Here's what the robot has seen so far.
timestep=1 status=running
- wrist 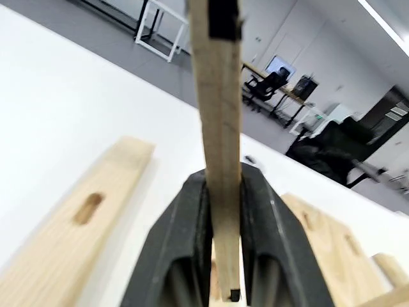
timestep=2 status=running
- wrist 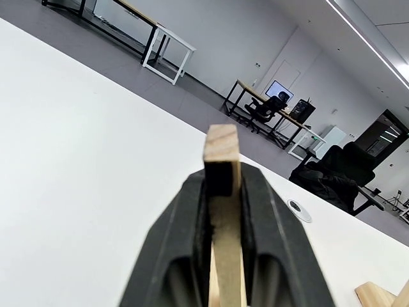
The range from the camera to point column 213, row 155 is 2.7 inches.
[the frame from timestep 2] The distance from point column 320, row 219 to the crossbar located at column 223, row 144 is 20.6 inches.
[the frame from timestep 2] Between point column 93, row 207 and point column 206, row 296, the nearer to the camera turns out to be point column 206, row 296.
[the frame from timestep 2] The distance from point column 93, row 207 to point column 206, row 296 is 6.9 inches.
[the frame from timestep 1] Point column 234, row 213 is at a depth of 3.0 inches.
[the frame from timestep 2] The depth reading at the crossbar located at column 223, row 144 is 2.9 inches.
